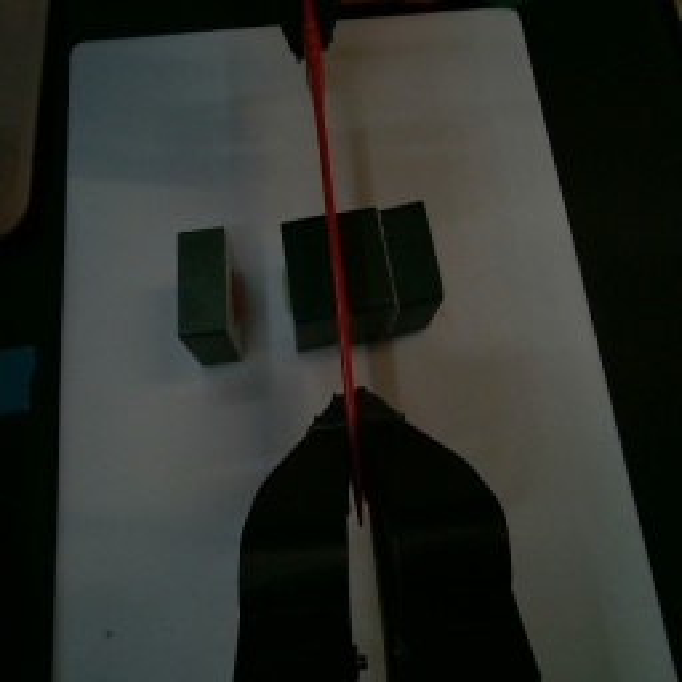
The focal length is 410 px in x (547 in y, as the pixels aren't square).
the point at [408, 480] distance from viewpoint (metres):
0.086
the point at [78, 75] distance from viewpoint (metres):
0.243
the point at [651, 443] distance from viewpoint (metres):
0.210
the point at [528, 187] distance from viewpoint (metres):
0.239
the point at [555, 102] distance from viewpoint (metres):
0.254
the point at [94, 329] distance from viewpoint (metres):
0.215
